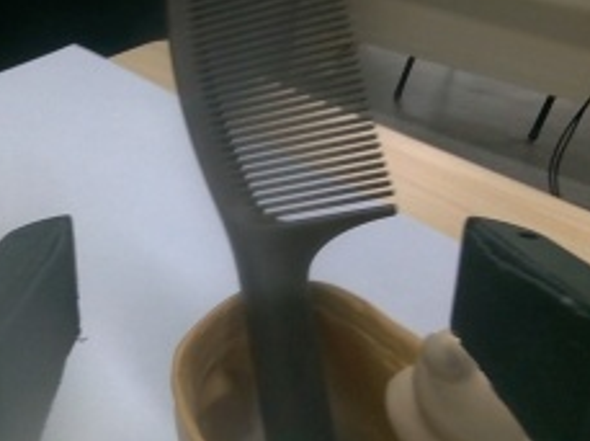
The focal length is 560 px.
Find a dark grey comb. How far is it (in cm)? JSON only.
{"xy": [276, 101], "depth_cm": 15.4}
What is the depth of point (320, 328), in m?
0.17
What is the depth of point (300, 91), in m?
0.15
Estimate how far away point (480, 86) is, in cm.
186.3
